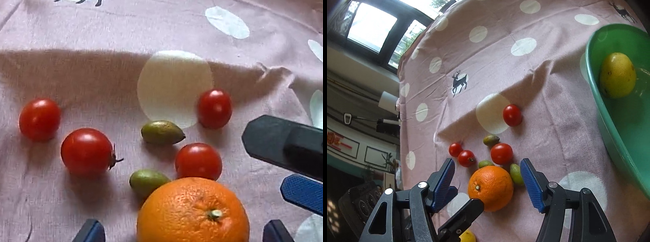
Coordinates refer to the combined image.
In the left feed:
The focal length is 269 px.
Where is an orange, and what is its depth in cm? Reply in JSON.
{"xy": [192, 232], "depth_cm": 12.0}
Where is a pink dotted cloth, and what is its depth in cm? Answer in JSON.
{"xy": [12, 35], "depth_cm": 16.8}
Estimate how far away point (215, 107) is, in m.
0.21
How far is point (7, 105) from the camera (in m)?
0.15
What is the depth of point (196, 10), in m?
0.31
